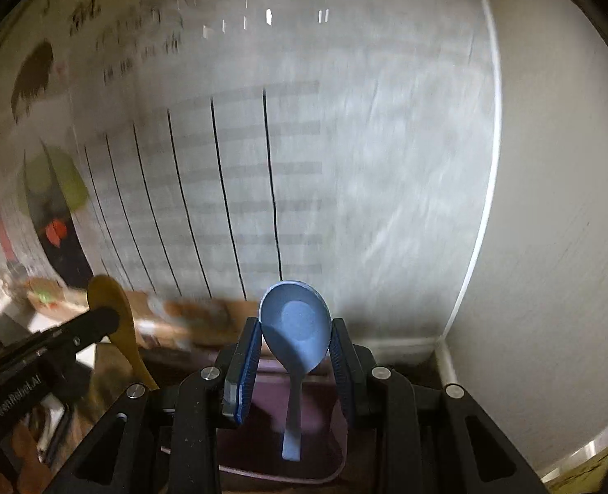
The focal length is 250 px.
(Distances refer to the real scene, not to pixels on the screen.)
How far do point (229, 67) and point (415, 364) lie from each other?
0.350 meters

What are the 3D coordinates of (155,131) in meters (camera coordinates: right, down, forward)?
(-0.125, -0.101, 0.172)

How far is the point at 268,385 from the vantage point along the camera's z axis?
174 millimetres

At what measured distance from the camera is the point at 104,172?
7.58 inches

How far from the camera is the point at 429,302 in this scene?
9.26 inches

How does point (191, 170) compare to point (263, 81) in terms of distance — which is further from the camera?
point (191, 170)

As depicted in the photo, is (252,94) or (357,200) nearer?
(252,94)

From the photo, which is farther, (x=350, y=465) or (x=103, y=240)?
(x=103, y=240)

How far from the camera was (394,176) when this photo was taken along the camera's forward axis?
0.585 feet

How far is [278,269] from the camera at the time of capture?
0.233m

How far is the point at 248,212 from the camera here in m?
0.206

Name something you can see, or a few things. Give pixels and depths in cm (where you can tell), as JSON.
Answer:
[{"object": "purple holder", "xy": [276, 454]}, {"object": "yellow spoon", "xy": [124, 330], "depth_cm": 14.5}, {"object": "blue spoon", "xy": [296, 323], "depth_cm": 10.8}]

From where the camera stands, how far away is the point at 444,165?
16.7cm

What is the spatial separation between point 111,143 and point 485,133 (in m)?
0.330

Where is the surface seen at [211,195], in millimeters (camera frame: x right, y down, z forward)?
(-77, -45, 201)

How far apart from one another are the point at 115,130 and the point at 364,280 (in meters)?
0.280

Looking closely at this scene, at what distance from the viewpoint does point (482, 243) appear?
0.628ft

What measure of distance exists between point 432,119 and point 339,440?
0.235 metres
